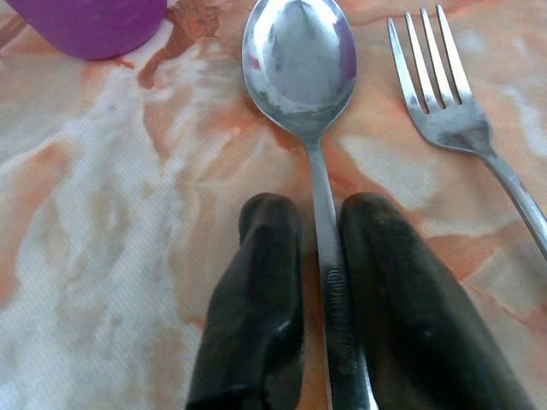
The photo places the surface at column 210, row 397 at a depth of 9.4 cm.
The estimated depth of the surface at column 339, row 275 from the camera is 8.4 cm.
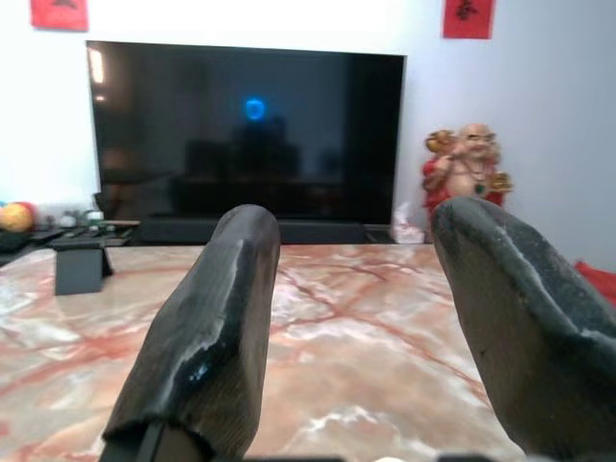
The photo places the surface at column 88, row 401 at a depth of 35.5 cm.
The estimated depth of the surface at column 480, row 438 from the camera is 32.1 cm.
